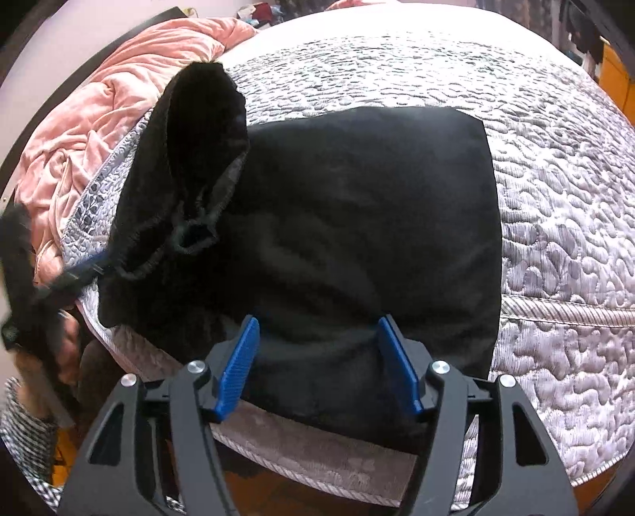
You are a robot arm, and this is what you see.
How far away from the viewer does the spot at pixel [250, 178] sit (mm)? Answer: 153
I need to know which of the spot at pixel [262, 234] and the spot at pixel [402, 242] is farther from the camera. Answer: spot at pixel [262, 234]
Depth estimate for the spot at pixel [426, 183], please. [mm] Answer: 120
Depth of the spot at pixel [307, 151] from the viewer (mm)? Answer: 142
The spot at pixel [212, 203] is how far from the camera (mm)? Answer: 129
